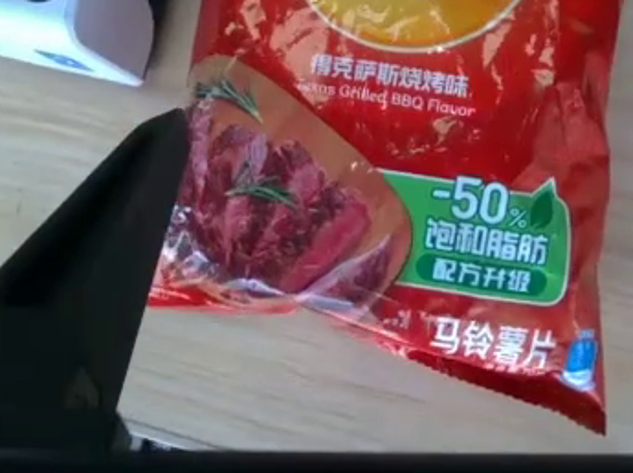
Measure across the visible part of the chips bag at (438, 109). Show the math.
True span ≈ 13.4 cm
Edges: (193, 86), (604, 125)
Span in the image = √((604 − 193)² + (125 − 86)²) = 413 px
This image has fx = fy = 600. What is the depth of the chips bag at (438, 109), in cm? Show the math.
Distance from the camera = focal length × true span ÷ span in the image = 600 × 13.4 ÷ 413 = 19.5 cm
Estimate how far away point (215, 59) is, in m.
0.194
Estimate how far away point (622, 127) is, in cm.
23.7
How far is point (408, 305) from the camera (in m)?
0.186
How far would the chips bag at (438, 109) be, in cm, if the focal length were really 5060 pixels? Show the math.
Distance from the camera = focal length × true span ÷ span in the image = 5060 × 13.4 ÷ 413 = 164.2 cm
